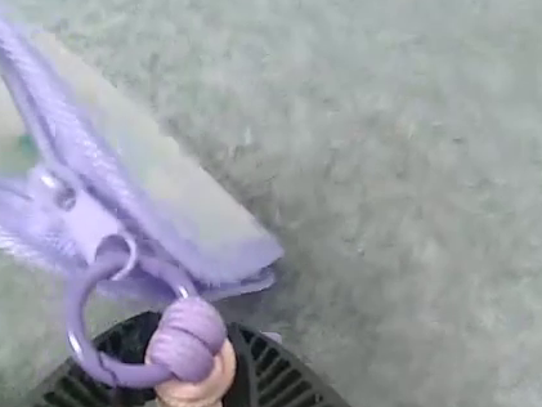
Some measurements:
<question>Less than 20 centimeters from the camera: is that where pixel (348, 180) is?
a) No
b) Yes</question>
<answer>a</answer>
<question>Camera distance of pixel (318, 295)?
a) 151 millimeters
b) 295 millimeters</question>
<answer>b</answer>
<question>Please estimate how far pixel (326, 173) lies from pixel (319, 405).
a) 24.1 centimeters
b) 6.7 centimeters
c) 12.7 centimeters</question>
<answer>a</answer>
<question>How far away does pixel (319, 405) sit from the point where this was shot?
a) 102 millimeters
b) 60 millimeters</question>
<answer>a</answer>
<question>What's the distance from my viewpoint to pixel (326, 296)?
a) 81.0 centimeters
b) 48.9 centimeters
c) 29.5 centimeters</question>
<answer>c</answer>
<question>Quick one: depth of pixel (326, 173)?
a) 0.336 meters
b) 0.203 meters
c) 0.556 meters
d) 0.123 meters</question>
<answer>a</answer>
